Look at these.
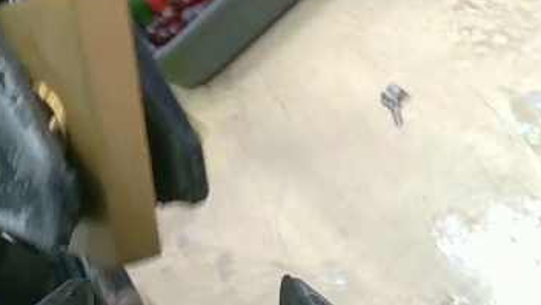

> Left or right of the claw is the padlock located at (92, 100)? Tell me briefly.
Left, that's it.
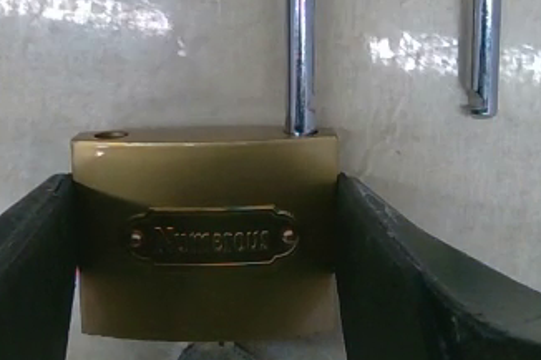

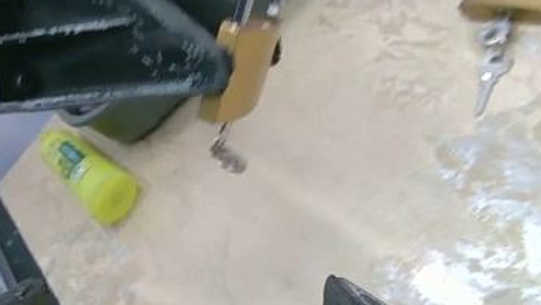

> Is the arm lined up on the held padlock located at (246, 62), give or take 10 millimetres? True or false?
false
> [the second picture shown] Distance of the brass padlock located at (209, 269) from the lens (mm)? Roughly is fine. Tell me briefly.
Close to 141 millimetres.
